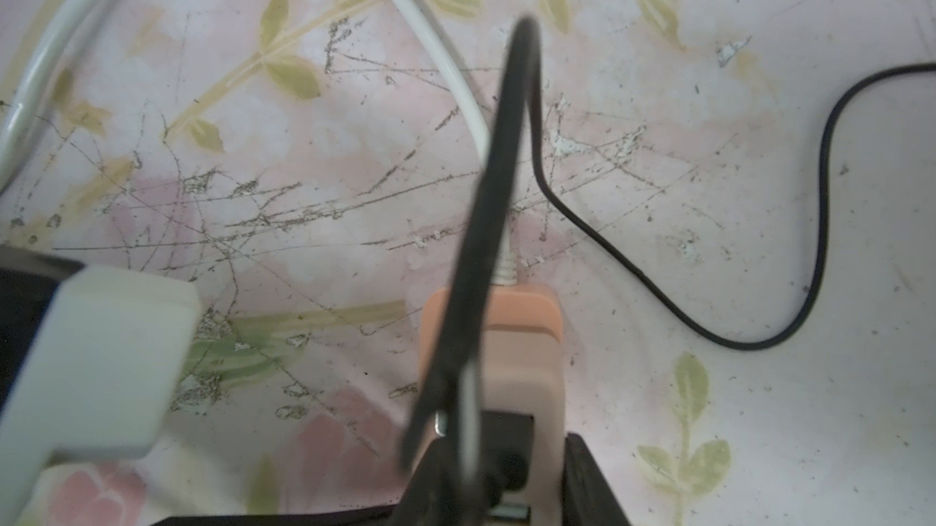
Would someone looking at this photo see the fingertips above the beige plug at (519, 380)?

no

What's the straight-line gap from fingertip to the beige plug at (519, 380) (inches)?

approx. 1.0 in

